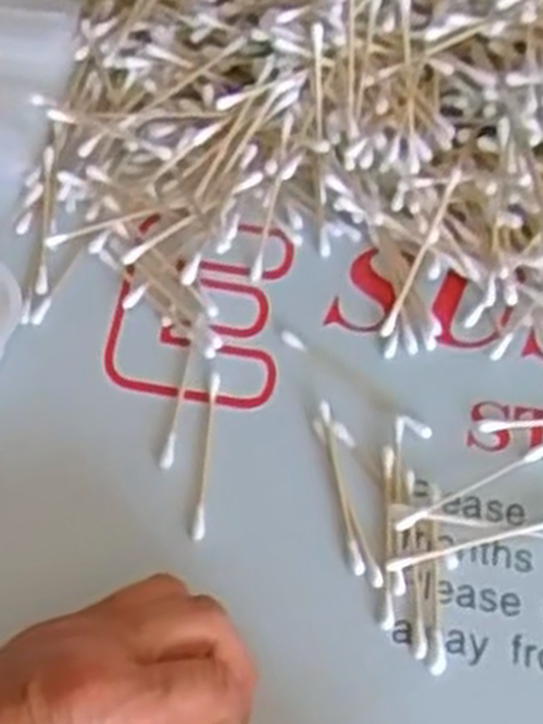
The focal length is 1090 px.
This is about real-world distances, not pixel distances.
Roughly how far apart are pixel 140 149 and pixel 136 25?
6.4 cm

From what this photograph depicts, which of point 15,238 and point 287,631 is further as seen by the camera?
point 15,238

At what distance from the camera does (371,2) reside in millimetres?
477

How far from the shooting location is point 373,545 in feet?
1.330

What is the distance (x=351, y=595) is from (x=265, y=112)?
212mm

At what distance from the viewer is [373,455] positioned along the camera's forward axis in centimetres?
42.6

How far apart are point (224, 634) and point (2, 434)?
0.447 feet

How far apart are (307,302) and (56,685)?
21.5cm

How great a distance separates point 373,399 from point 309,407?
2.7 cm

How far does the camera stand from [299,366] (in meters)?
0.449

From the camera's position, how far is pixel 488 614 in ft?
1.312

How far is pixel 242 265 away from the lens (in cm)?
47.0

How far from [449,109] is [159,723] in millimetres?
289

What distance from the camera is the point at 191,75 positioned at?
50.4cm

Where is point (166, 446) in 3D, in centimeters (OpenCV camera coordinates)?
(-4.1, 3.3, 42.0)

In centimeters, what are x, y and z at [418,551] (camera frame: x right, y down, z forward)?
(5.5, 7.1, 40.8)

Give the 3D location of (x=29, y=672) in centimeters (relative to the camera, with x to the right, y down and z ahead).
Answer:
(-7.3, 9.3, 31.5)

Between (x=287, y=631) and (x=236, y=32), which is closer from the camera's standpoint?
(x=287, y=631)

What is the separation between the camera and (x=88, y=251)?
1.520 feet

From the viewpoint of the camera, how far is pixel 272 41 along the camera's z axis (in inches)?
18.90
